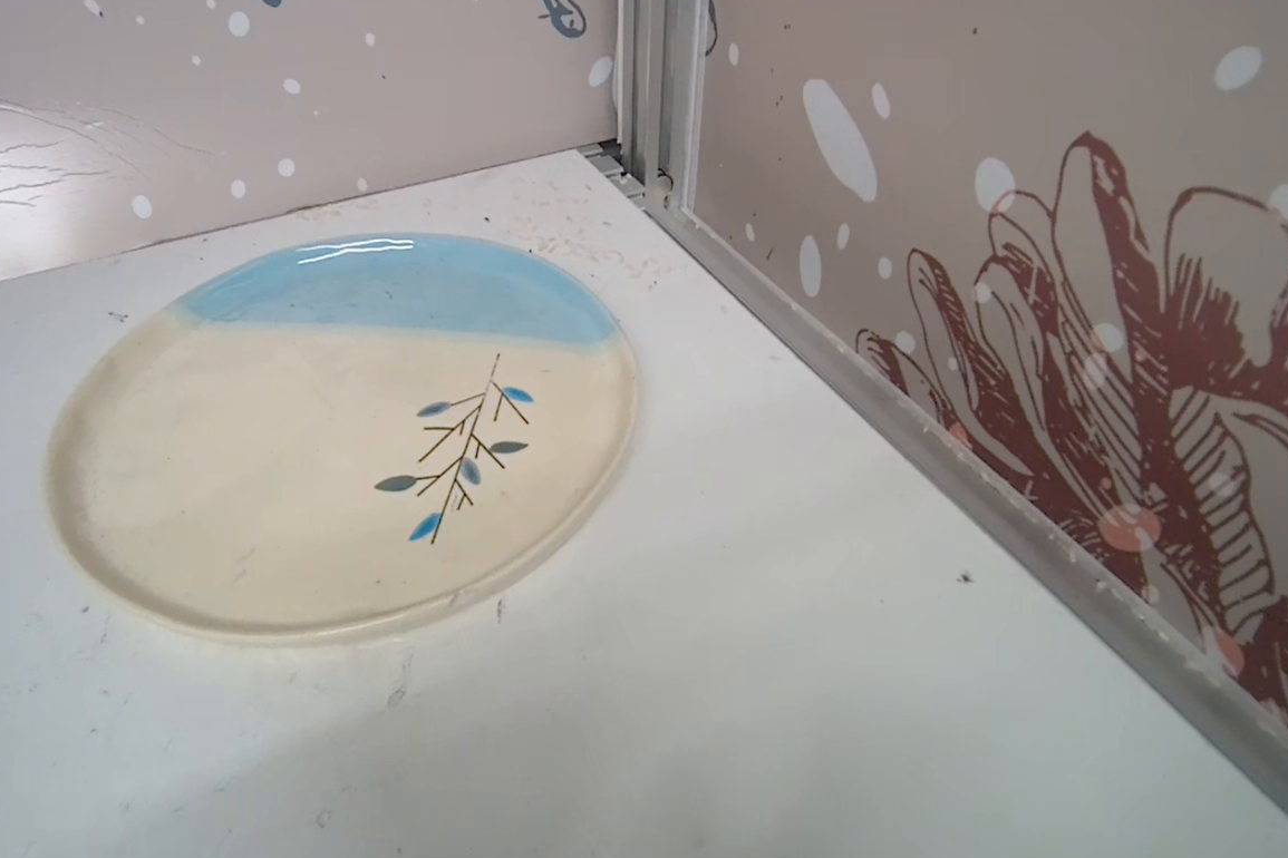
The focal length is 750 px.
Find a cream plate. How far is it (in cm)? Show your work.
Location: (265, 478)
Edges: (49, 490), (636, 381)
Span in pixels = √((636 − 49)² + (490 − 381)²) = 597 px
True span ≈ 20.8 cm
Distance from the camera = focal length × true span ÷ span in pixels = 750 × 20.8 ÷ 597 = 26.1 cm
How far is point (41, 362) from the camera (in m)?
0.318
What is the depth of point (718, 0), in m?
0.411
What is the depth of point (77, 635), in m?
0.226
